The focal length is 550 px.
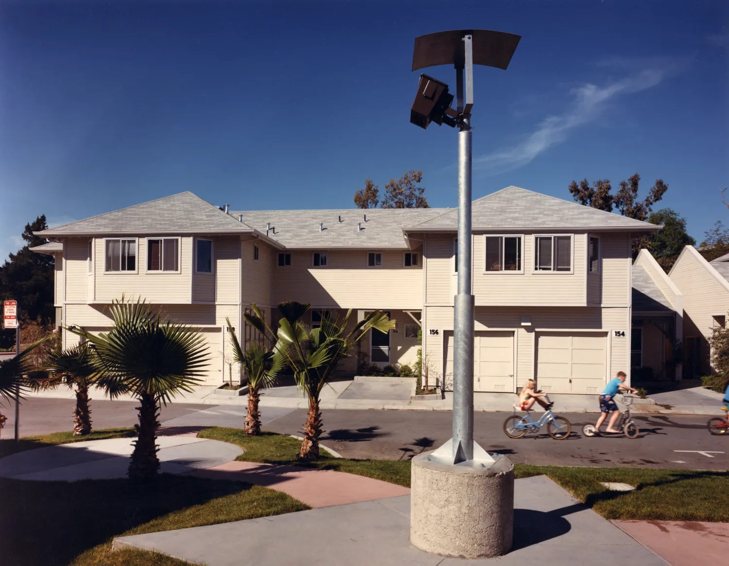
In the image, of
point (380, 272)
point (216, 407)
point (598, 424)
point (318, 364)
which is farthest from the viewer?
point (380, 272)

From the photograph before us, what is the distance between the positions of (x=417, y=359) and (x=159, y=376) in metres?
18.7

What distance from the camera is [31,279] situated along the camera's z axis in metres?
44.0

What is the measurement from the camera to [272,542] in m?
5.83

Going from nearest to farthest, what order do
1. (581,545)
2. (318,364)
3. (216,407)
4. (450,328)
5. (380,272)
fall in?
1. (581,545)
2. (318,364)
3. (216,407)
4. (450,328)
5. (380,272)

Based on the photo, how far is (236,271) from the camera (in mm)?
22297

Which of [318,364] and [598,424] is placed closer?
[318,364]

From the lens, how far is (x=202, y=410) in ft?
57.3

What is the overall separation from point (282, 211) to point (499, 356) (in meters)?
15.0

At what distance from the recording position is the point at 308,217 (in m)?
29.6

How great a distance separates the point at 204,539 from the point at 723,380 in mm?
21995

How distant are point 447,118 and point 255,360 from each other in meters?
7.26

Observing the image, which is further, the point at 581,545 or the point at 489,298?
the point at 489,298

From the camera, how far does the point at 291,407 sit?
18719 mm

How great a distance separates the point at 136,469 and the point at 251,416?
4.74 meters

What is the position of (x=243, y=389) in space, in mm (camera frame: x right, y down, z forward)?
(-4650, 4098, 21281)

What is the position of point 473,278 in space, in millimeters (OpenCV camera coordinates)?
(4142, -184, 20984)

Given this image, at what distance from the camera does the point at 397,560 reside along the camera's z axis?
5363 millimetres

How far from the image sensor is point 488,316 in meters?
21.3

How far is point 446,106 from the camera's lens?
6102 millimetres

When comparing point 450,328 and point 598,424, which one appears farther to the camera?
point 450,328

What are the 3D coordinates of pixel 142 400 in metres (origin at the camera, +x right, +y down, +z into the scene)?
(-3.24, 1.72, 8.07)

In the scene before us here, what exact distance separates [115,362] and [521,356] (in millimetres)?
16608
